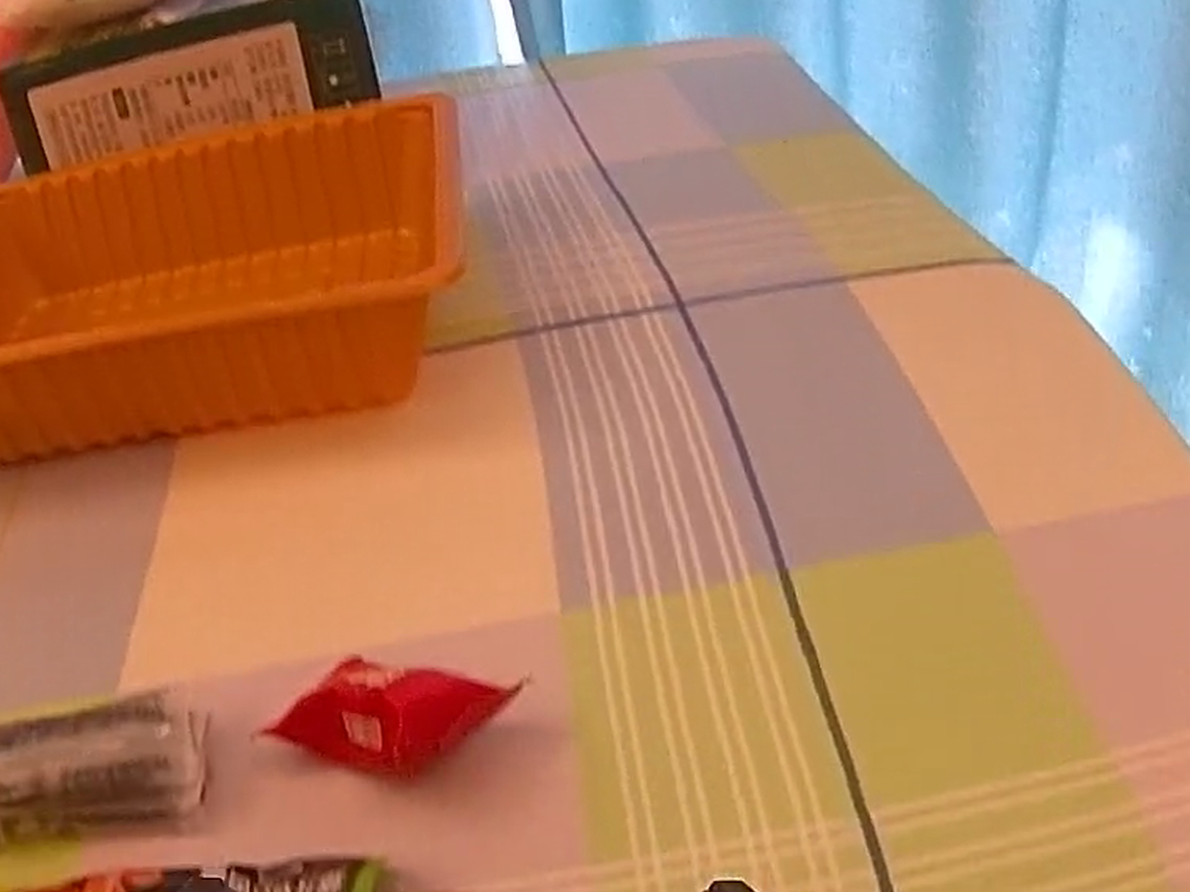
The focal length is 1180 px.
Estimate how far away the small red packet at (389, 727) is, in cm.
32.0
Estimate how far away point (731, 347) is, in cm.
46.2
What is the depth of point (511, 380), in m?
0.468
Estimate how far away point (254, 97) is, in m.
0.576
